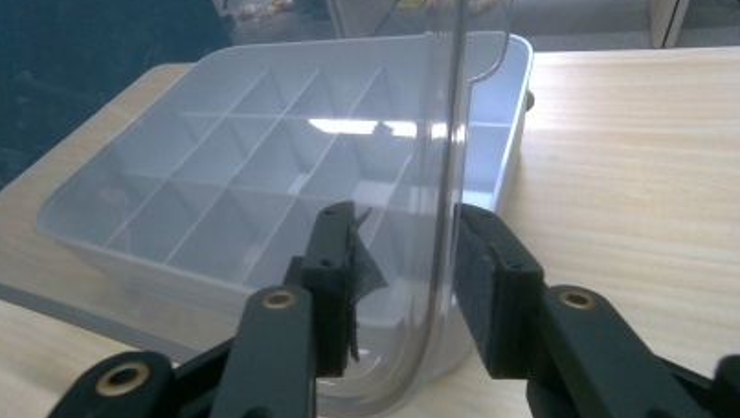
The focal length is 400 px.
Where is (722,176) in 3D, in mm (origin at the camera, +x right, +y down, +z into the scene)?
(234, -21, 265)

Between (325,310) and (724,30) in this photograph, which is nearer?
(325,310)

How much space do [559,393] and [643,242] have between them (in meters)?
0.227

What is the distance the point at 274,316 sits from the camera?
6.7 cm

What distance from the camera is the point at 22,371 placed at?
11.58 inches

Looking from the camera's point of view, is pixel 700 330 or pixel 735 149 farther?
pixel 735 149

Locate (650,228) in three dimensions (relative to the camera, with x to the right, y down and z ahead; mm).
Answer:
(178, 12, 253)

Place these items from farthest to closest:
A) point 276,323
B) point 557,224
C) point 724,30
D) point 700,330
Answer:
point 724,30, point 557,224, point 700,330, point 276,323

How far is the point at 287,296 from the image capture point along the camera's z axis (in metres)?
0.073

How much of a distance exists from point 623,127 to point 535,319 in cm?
30.4

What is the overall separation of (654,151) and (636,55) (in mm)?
127

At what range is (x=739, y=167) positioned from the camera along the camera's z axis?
10.50 inches

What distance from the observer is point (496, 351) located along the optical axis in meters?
0.078

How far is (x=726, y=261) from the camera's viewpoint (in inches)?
9.04

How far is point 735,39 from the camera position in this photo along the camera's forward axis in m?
1.278

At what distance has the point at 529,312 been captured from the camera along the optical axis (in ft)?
0.246

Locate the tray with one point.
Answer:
(256,180)
